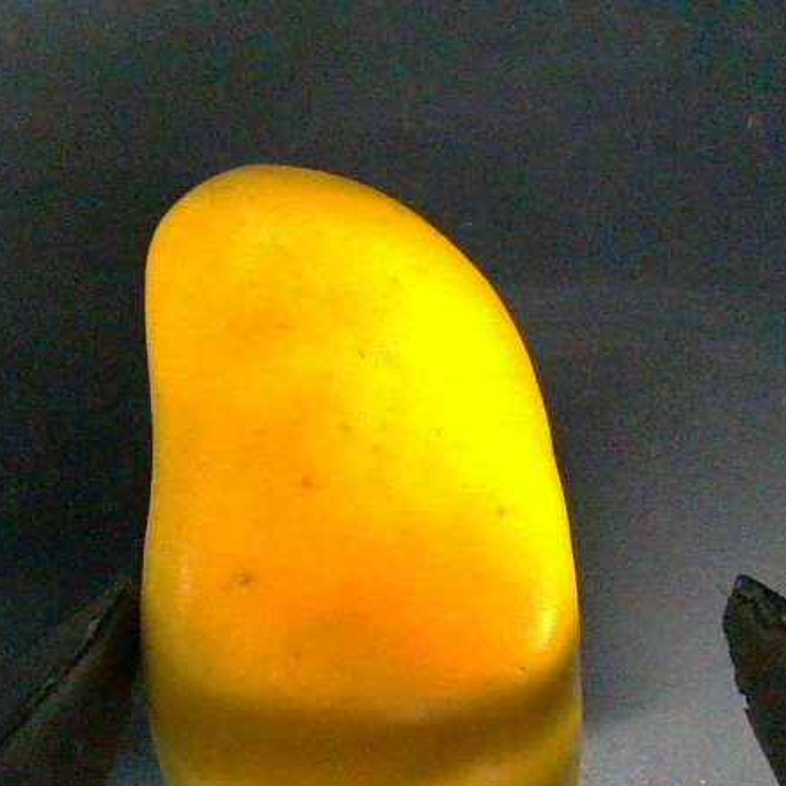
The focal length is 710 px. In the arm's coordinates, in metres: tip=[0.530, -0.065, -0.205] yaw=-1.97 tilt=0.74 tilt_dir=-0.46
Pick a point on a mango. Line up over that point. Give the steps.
Mango: pixel (359, 515)
Going straight down, the gripper lands at: (414, 592)
Offset right in the picture ~ -0.010 m
Offset up in the picture ~ 0.008 m
Picture right, in the arm's axes = (cos(yaw), sin(yaw)) = (cos(-1.97), sin(-1.97)) = (-0.389, -0.921)
Picture up, in the arm's axes = (-sin(yaw), cos(yaw)) = (0.921, -0.389)
Move = offset right * picture right + offset up * picture up = -0.010 * (-0.389, -0.921) + 0.008 * (0.921, -0.389) = (0.011, 0.006) m
New position = tip + move = (0.530, -0.065) + (0.011, 0.006) = (0.541, -0.059) m
Length of the move = sqrt(0.011**2 + 0.006**2) = 0.013 m
Lined up before the move (within 0.02 m)? 0.013 < 0.02, so yes
